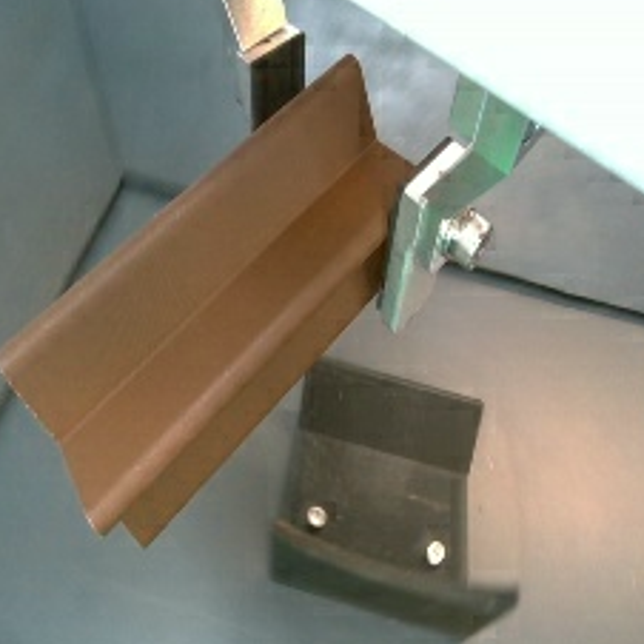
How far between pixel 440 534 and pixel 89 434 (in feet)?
0.760

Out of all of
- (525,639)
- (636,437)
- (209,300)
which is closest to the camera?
(209,300)

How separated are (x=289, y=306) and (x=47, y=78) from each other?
0.350 m

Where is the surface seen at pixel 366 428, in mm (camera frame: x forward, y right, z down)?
(308, 30, 55)

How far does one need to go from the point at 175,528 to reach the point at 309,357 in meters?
0.182

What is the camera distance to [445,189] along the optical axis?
116 millimetres

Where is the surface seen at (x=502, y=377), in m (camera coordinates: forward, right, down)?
(0.354, 0.142, 0.033)

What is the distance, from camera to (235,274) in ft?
0.470

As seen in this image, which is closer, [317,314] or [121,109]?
[317,314]

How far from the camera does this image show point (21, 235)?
0.328 metres

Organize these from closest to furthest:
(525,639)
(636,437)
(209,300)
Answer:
(209,300)
(525,639)
(636,437)

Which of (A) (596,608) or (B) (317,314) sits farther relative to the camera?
(A) (596,608)

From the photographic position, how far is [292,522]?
0.282m

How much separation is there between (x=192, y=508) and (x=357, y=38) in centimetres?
31.1

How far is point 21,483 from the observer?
0.932 feet

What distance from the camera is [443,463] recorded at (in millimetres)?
307

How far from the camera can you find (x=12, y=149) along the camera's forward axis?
33.2 cm

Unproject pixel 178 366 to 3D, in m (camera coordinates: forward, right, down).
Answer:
(0.130, -0.042, 0.010)

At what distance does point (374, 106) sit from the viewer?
0.387 metres

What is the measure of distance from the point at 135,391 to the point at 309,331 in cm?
5.5

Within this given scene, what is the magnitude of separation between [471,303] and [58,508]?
1.090 ft

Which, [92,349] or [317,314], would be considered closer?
[92,349]

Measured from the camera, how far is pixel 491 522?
30.2 cm
